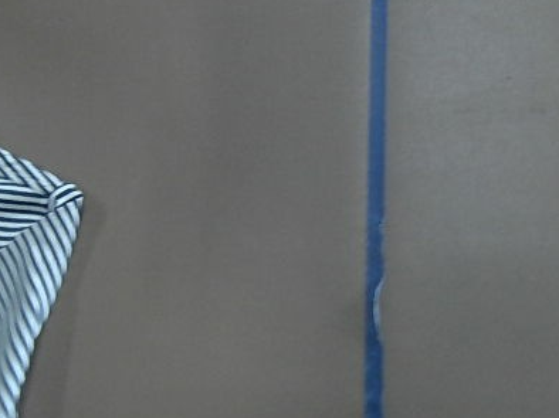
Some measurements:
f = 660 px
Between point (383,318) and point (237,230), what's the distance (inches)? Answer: Estimated: 3.9 in.
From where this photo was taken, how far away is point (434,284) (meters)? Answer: It's about 0.354 m away.
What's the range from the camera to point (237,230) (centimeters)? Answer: Estimated at 38.4 cm.
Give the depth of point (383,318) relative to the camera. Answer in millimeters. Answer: Estimated at 353 mm.
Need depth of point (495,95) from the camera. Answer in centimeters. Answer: The depth is 38.3 cm.
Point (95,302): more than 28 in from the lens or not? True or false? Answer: false
